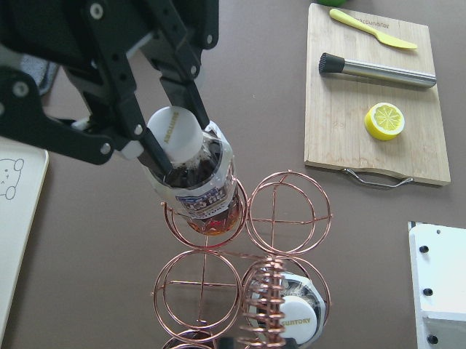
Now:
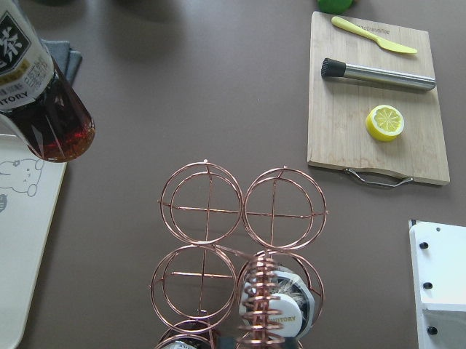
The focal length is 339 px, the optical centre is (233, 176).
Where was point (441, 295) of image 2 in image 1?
[441, 302]
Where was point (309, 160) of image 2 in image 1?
[306, 160]
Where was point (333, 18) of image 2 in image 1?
[331, 11]
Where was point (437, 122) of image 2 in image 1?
[438, 120]
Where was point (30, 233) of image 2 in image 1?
[9, 239]
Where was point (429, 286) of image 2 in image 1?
[430, 292]
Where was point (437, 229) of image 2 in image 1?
[438, 231]
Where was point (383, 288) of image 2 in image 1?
[382, 294]
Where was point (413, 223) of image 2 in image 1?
[412, 225]
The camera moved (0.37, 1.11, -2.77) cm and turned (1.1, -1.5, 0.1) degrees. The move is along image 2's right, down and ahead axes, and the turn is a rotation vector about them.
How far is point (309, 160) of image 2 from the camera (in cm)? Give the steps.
In image 1: (306, 160)
Lens distortion: small
With the camera's turn undone = (306, 160) rotated by (-1.1, 1.5, -0.1) degrees = (315, 166)
Disparity in x = 315 - 309 = 6 px, too small to triangulate
Depth by eye ≈ 54.4 cm
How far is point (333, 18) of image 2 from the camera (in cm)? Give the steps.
In image 1: (331, 11)
Lens distortion: small
With the camera's turn undone = (331, 11) rotated by (-1.1, 1.5, -0.1) degrees = (339, 18)
Disparity in x = 339 - 333 = 6 px, too small to triangulate
Depth by eye ≈ 65.8 cm
